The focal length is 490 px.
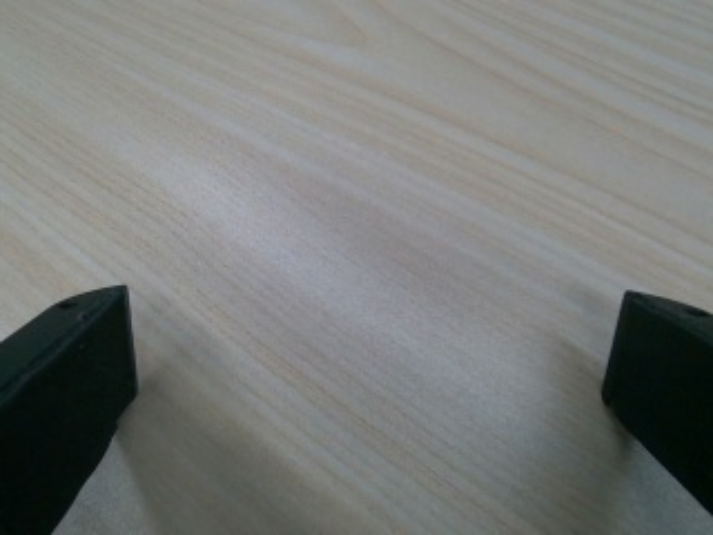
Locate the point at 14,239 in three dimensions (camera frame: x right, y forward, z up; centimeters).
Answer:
(-8.1, 10.8, 0.7)

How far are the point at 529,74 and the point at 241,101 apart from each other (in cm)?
8.2

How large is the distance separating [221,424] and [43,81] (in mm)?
112

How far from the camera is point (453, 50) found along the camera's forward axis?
5.72 inches

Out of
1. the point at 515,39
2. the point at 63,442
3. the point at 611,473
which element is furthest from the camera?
the point at 515,39

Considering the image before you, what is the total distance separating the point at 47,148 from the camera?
0.396ft

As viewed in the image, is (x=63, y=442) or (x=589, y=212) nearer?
(x=63, y=442)

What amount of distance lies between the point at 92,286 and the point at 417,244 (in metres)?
0.07

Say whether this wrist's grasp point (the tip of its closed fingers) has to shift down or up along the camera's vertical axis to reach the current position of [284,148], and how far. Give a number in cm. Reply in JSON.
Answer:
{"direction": "up", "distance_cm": 3.8}

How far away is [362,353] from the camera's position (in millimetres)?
102

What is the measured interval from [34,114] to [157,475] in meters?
0.10

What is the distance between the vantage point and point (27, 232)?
10.9 centimetres

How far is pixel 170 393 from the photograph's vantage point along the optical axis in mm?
96

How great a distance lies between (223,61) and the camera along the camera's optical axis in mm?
138

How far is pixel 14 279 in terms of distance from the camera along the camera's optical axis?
4.09 inches

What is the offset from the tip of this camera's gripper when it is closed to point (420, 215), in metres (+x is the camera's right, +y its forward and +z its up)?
(0.015, 0.006, 0.019)

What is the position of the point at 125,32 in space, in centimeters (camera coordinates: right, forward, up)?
(-7.0, 14.2, 7.2)

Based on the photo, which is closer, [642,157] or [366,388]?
[366,388]

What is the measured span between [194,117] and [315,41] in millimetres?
44

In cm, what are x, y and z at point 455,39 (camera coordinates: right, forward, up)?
(2.9, 14.8, 6.9)

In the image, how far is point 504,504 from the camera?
0.09 m

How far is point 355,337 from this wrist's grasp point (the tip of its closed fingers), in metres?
0.01

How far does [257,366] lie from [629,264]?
0.09 metres

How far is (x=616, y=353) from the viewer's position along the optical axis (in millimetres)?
89

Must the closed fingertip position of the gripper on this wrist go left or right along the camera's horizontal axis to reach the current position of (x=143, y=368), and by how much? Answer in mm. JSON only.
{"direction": "left", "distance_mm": 44}

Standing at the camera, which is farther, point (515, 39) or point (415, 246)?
point (515, 39)

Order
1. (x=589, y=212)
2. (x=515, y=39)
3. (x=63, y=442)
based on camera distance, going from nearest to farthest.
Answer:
(x=63, y=442) < (x=589, y=212) < (x=515, y=39)
